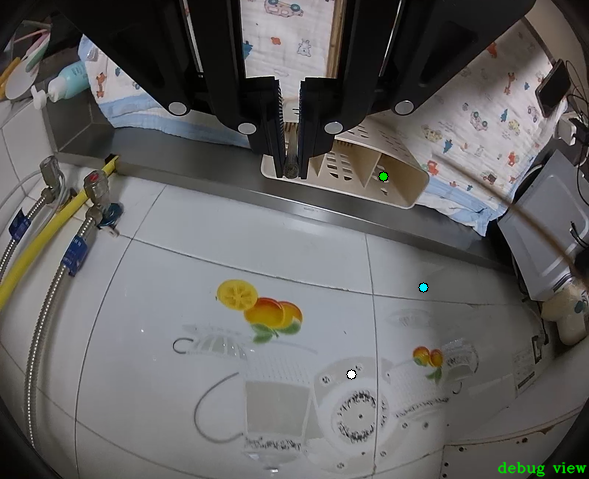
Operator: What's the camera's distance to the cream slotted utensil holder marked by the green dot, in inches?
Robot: around 12.1 inches
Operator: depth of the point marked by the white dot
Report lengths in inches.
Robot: around 8.3 inches
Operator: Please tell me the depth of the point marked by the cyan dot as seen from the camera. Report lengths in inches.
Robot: around 12.7 inches
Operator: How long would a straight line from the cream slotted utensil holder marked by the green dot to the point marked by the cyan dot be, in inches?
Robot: around 7.6 inches
